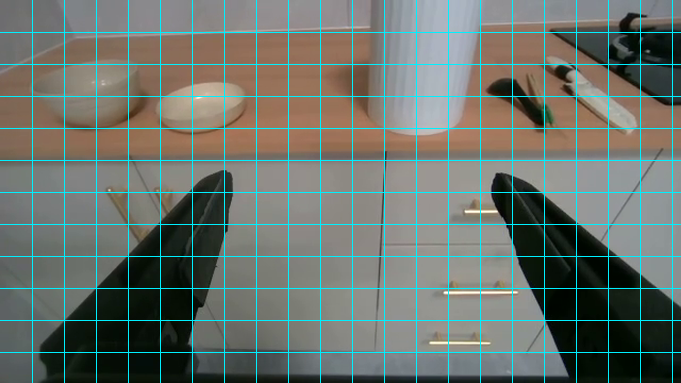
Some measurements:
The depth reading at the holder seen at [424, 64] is 16.5 inches.
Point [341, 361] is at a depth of 38.9 inches.
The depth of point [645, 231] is 24.0 inches.
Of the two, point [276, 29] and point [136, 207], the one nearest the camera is point [136, 207].
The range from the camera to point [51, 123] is 21.8 inches.
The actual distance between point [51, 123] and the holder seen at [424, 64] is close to 22.7 inches.
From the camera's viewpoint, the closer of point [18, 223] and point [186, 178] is point [186, 178].
